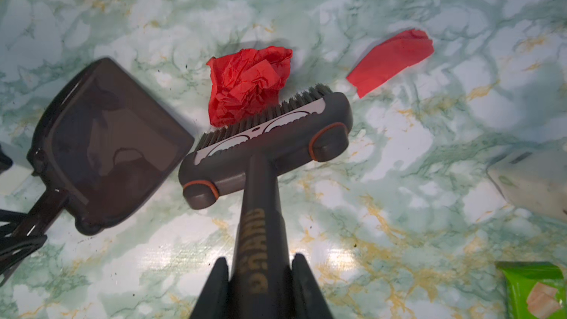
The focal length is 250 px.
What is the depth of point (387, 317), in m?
0.28
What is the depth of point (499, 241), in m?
0.26
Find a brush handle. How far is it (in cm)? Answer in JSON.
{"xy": [261, 289], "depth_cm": 7.2}
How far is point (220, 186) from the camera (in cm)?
16.3
